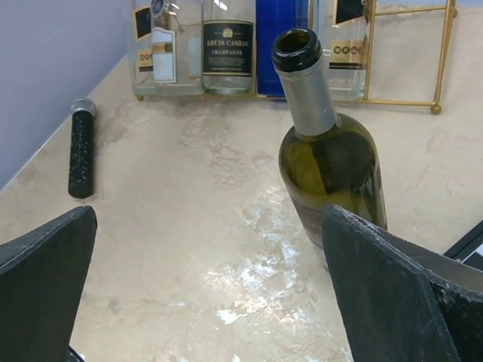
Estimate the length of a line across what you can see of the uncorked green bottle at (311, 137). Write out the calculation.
Real size: about 6.0 cm
Opposite edges: (279, 149), (358, 122)
Apparent size = sqrt((358 - 279)^2 + (149 - 122)^2) = 83 px
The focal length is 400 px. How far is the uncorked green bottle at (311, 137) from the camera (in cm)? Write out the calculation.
Depth = focal length * real size / apparent size = 400 * 6.0 / 83 = 28.9 cm
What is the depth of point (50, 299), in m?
0.112
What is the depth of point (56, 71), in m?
0.850
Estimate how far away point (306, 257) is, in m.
0.455
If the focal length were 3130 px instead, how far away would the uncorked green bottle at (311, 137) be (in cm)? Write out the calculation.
Depth = focal length * real size / apparent size = 3130 * 6.0 / 83 = 226.3 cm
